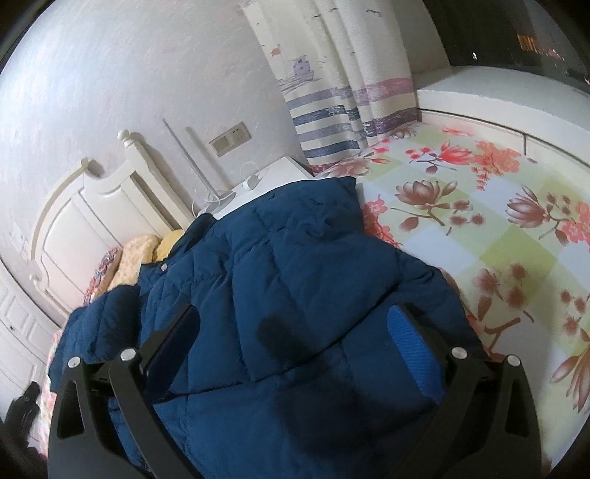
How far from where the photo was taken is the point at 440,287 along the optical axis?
0.374 ft

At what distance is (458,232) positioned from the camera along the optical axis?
15.8cm

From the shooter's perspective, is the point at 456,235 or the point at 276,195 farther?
the point at 276,195

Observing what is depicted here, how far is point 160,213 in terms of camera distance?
3.197 feet

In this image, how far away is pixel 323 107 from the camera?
622 millimetres

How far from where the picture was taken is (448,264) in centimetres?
14.5

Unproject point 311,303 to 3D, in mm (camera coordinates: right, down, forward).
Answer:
(11, 40, 145)

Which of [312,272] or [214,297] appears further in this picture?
[214,297]

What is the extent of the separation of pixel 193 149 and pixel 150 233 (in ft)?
1.570

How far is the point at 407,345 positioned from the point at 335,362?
0.147 feet

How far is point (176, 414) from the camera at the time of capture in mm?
126

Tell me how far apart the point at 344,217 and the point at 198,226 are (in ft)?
0.835

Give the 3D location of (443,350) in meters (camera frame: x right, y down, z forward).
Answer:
(0.055, 0.040, 0.064)

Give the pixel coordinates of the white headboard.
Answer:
(74, 221)

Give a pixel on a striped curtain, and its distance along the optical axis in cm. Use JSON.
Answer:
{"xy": [332, 111], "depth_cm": 62.3}

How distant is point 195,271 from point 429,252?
0.767ft

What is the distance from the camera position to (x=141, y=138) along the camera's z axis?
2.598 feet

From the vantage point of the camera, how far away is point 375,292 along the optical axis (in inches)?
4.97

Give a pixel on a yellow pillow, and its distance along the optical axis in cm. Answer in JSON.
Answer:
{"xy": [166, 243], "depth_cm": 92.8}

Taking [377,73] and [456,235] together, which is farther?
[377,73]
